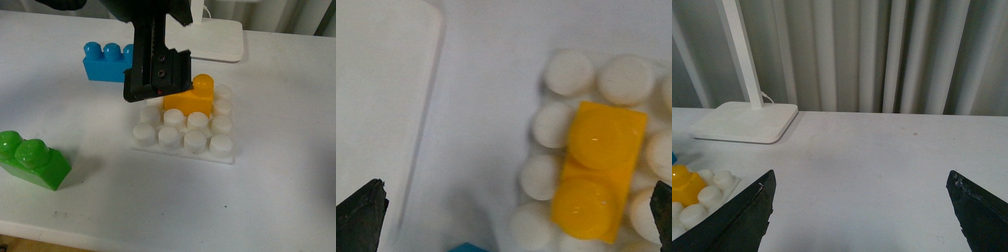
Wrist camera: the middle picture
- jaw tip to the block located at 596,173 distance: 0.073m.
